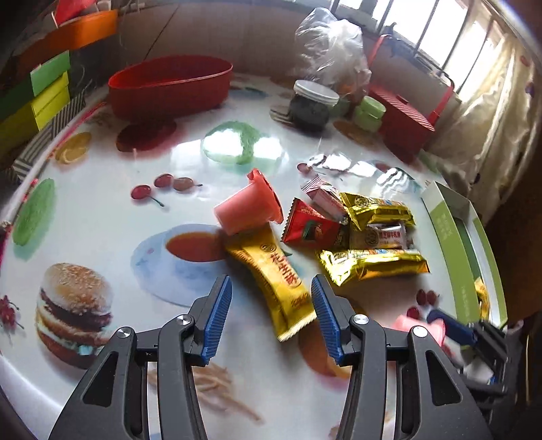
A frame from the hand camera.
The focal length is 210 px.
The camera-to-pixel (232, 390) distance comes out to 102 millimetres.
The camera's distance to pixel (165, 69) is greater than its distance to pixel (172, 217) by 132 millimetres.
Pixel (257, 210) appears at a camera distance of 145 millimetres.
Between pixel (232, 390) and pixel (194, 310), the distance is 70 millimetres.
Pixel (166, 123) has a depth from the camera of 227 millimetres.
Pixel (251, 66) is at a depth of 403 millimetres.
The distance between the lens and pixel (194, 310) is 85 millimetres.
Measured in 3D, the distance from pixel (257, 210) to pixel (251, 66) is 469 millimetres.
